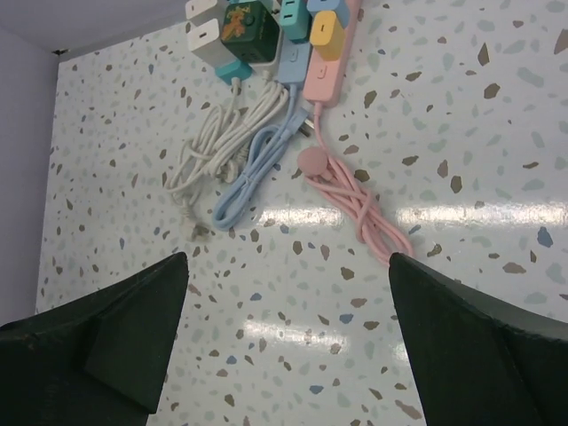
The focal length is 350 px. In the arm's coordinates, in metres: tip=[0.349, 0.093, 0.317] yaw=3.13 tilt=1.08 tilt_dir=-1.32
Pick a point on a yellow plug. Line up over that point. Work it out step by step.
Yellow plug: pixel (328, 33)
Spot straight below the gripper: (402, 265)
Gap right in the picture ≈ -0.059 m
Gap up in the picture ≈ 0.273 m
Picture right, in the arm's axes = (cos(yaw), sin(yaw)) = (cos(3.13), sin(3.13)) = (-1.000, 0.012)
Picture up, in the arm's axes = (-sin(yaw), cos(yaw)) = (-0.012, -1.000)
Move = gap right * picture right + gap up * picture up = -0.059 * (-1.000, 0.012) + 0.273 * (-0.012, -1.000) = (0.056, -0.274) m
New position = tip + move = (0.349, 0.093) + (0.056, -0.274) = (0.405, -0.181) m
Length of the move = sqrt(0.056^2 + (-0.274)^2) = 0.280 m
Lined up to begin with (within 0.02 m)? 0.280 >= 0.02, so no
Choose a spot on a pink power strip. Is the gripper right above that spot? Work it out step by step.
Pink power strip: pixel (324, 79)
Spot straight below the gripper: (402, 265)
Gap right in the picture ≈ -0.082 m
Gap up in the picture ≈ 0.241 m
Picture right, in the arm's axes = (cos(yaw), sin(yaw)) = (cos(3.13), sin(3.13)) = (-1.000, 0.012)
Picture up, in the arm's axes = (-sin(yaw), cos(yaw)) = (-0.012, -1.000)
Move = gap right * picture right + gap up * picture up = -0.082 * (-1.000, 0.012) + 0.241 * (-0.012, -1.000) = (0.079, -0.242) m
New position = tip + move = (0.349, 0.093) + (0.079, -0.242) = (0.428, -0.149) m
Length of the move = sqrt(0.079^2 + (-0.242)^2) = 0.255 m
Lined up (within 0.02 m)? 0.255 >= 0.02, so no
